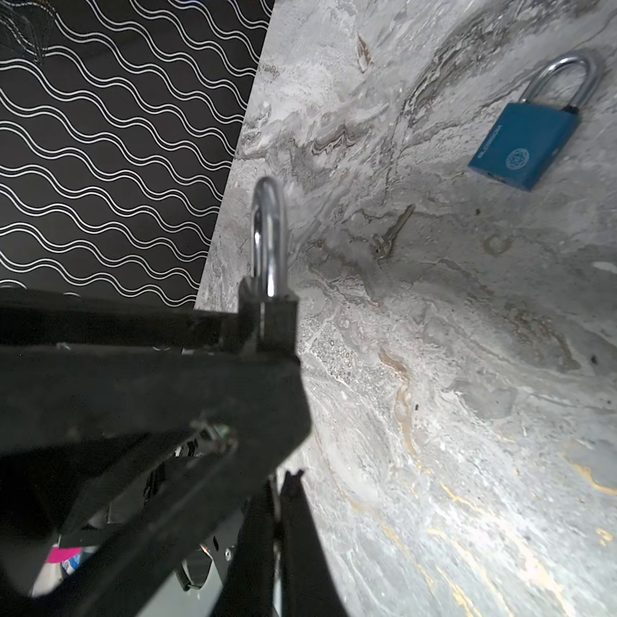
### Please work out how wide the padlock at 532,129 is. (Unit: mm)
32 mm

### Need to know the nearer one: the small silver key at 381,240 or the padlock at 532,129.
the padlock

